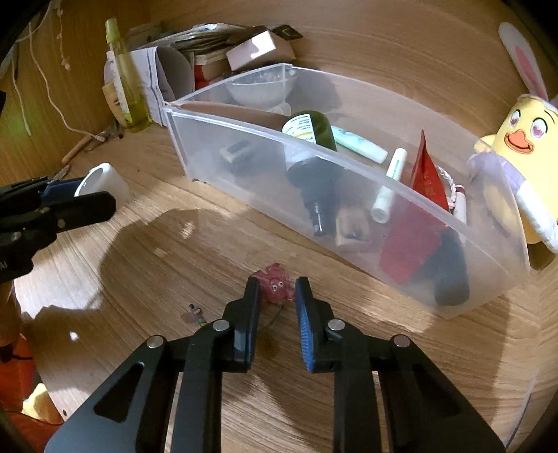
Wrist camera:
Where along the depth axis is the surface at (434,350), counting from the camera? 9.6 centimetres or so.
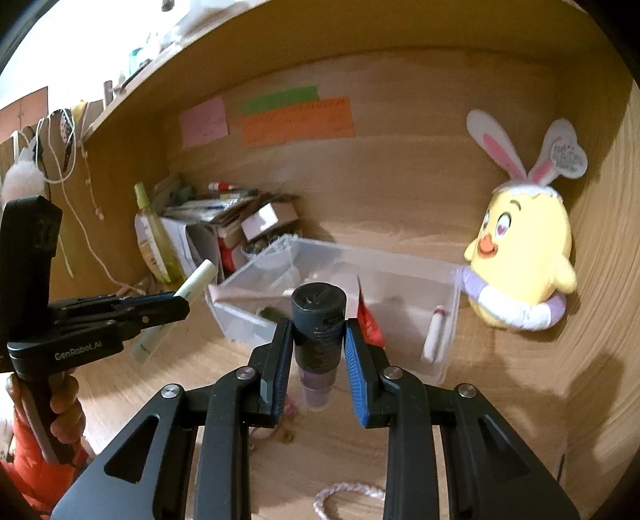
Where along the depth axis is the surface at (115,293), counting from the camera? 42.1 centimetres or so.
